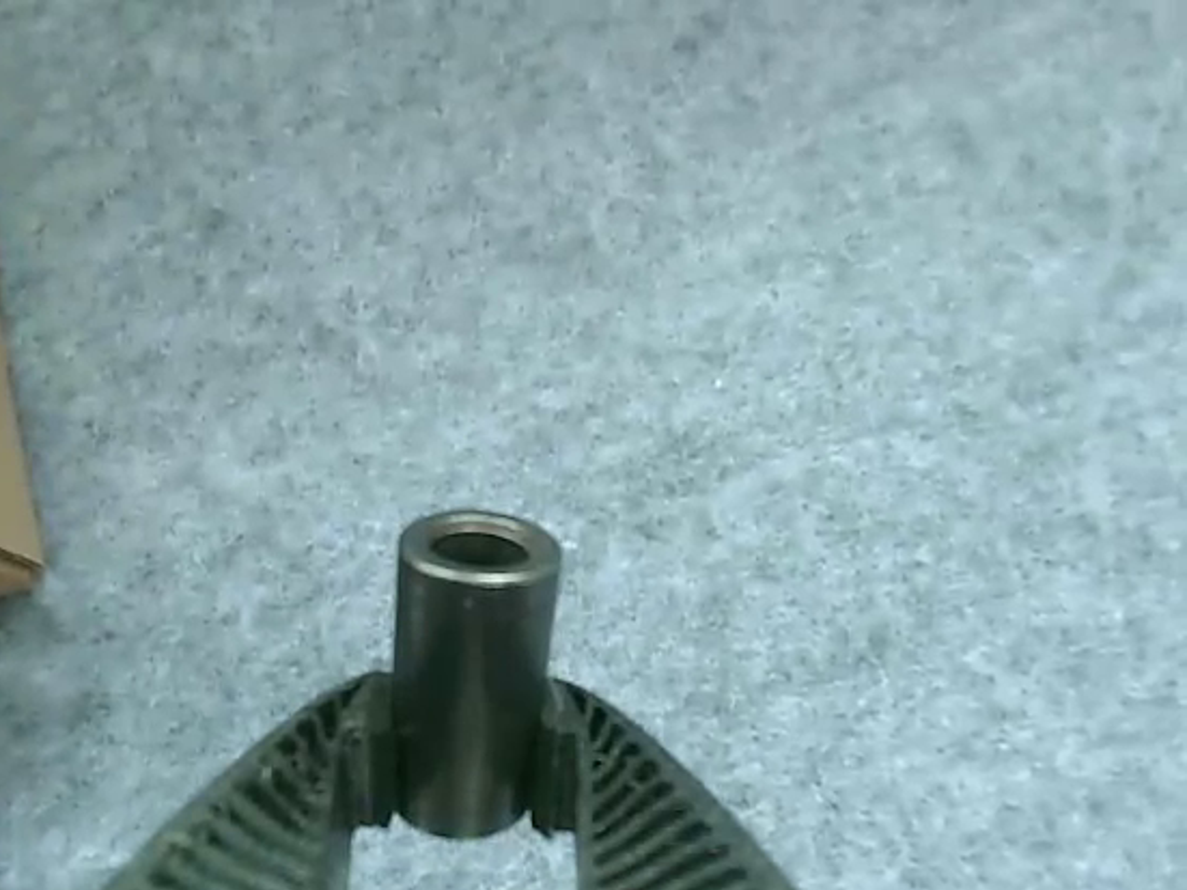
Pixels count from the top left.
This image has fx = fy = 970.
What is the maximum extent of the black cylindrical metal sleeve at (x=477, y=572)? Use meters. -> 0.038 m
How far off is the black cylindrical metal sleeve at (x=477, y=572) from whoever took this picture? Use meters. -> 0.104 m
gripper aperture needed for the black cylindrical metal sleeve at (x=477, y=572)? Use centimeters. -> 1.7 cm
